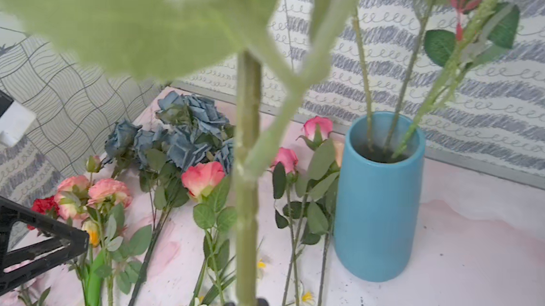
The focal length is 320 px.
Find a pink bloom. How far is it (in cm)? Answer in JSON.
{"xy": [201, 178], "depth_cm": 53.5}
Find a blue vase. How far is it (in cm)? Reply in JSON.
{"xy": [380, 188], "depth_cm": 30.4}
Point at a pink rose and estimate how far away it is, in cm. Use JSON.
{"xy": [107, 188], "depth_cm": 57.0}
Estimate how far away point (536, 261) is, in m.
0.404
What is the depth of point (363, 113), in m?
0.592
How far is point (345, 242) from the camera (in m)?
0.398
